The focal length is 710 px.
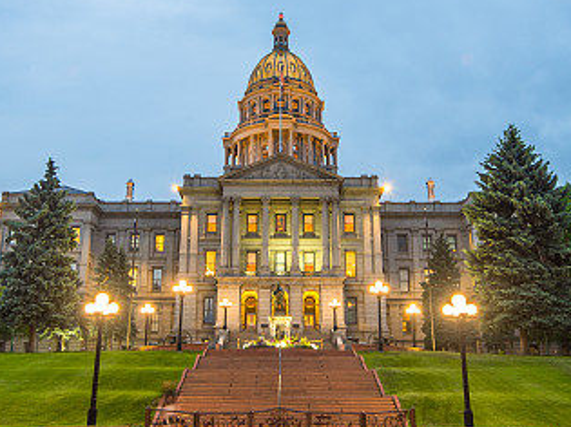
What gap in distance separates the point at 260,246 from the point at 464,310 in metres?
41.1

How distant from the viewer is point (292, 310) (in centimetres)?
6299

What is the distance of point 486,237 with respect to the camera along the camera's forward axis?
145 ft

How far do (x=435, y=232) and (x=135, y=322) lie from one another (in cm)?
3236

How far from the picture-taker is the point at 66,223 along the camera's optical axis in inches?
1927

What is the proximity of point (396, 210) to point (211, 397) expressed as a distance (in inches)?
1948

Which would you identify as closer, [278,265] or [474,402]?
[474,402]

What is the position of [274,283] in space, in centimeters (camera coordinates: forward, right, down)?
(6345, -96, 599)

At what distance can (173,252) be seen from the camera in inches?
2970

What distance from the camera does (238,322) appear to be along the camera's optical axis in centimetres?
6314

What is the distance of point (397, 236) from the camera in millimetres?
77099

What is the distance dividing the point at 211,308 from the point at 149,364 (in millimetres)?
31895

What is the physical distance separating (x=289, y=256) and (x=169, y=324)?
14.8m

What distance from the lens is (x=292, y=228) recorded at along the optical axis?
6672 centimetres

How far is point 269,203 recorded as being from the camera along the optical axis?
219 ft

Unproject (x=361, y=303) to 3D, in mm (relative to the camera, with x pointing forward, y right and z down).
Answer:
(68284, 7170, 8287)

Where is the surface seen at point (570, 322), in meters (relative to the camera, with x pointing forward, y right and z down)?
(41.98, 16.43, 6.22)

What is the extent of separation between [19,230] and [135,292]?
24627mm

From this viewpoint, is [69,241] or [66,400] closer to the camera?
[66,400]

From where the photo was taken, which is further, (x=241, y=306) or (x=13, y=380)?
(x=241, y=306)

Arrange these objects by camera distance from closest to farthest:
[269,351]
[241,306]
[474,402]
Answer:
[474,402], [269,351], [241,306]

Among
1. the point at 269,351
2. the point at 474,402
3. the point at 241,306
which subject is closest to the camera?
the point at 474,402

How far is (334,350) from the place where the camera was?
4674cm
